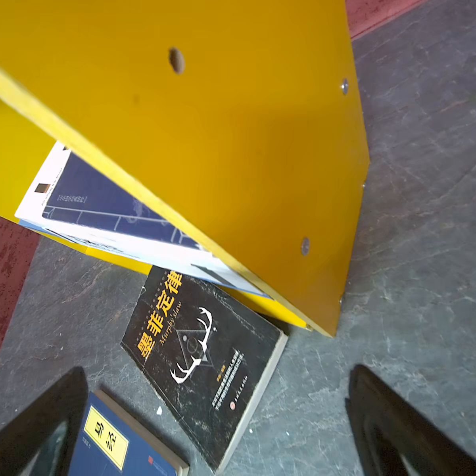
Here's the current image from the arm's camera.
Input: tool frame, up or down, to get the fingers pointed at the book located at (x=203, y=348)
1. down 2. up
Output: 1. down
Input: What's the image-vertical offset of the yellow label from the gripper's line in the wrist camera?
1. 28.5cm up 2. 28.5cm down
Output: 2. 28.5cm down
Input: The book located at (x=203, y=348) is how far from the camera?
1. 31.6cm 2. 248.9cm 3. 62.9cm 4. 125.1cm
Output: 1. 31.6cm
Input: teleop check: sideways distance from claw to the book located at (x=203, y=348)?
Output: 0.9cm to the left
